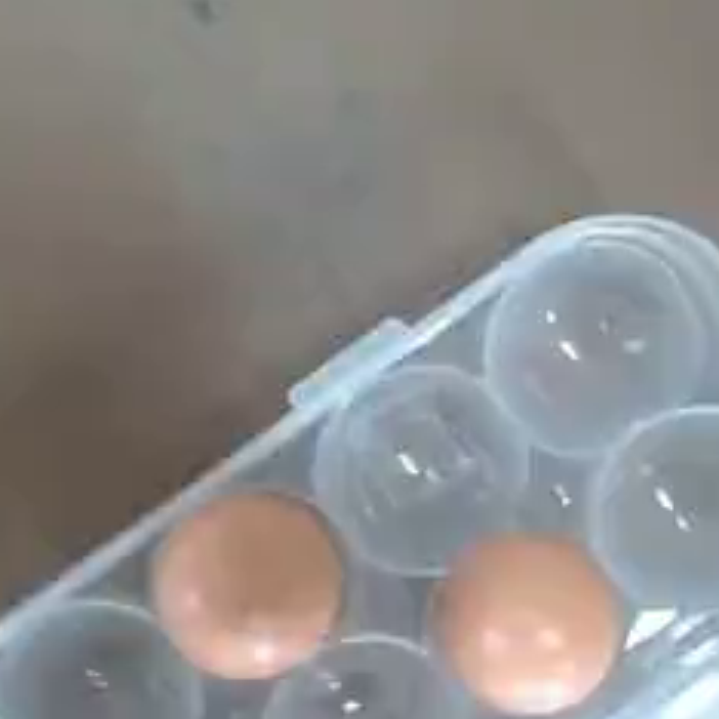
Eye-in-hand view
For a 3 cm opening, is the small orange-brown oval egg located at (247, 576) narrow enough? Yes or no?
No

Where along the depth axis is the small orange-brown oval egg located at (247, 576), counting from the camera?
Approximately 26.2 cm

